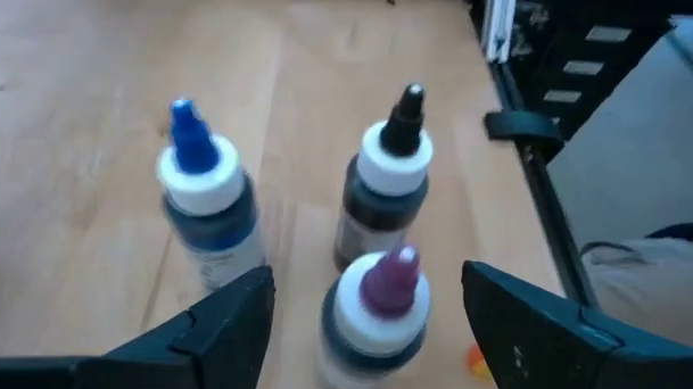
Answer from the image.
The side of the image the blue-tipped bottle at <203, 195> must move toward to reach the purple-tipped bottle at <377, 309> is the right.
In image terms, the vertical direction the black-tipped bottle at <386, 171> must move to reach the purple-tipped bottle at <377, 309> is down.
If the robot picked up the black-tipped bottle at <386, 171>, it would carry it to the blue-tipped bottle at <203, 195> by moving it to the left in the frame.
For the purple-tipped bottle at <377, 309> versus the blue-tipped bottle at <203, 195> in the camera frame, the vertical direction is down.
